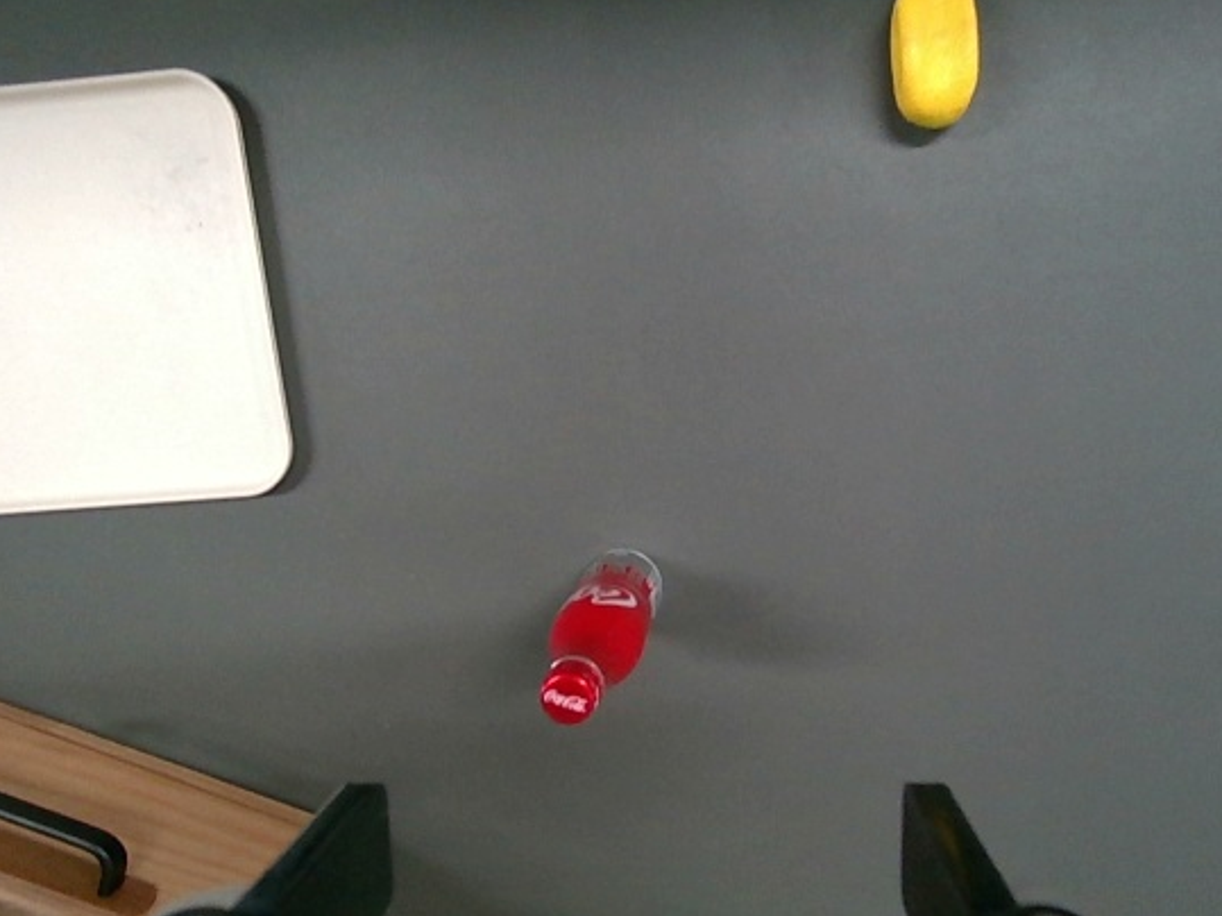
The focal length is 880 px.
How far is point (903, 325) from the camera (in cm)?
55.3
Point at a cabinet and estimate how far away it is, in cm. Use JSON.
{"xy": [91, 833], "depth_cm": 52.9}
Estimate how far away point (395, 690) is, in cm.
61.8
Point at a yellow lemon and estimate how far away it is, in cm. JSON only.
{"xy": [935, 44], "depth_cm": 46.7}
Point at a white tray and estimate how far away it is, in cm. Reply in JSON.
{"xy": [91, 298], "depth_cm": 57.5}
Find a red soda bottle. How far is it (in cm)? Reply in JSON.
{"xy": [601, 638], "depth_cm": 45.5}
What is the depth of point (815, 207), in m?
0.542
